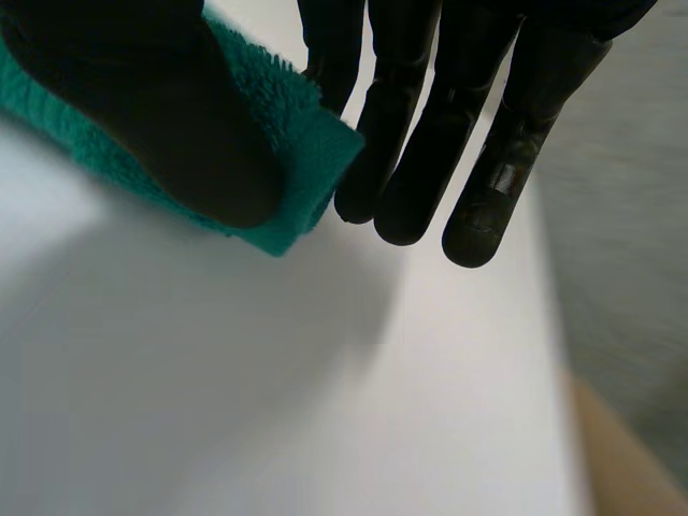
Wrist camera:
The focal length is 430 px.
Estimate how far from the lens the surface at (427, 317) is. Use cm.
20 cm
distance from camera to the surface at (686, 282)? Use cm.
62 cm
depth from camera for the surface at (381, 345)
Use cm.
17 cm
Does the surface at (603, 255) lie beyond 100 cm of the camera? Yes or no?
No
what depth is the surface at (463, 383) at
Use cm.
20 cm
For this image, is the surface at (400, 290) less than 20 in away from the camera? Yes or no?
Yes
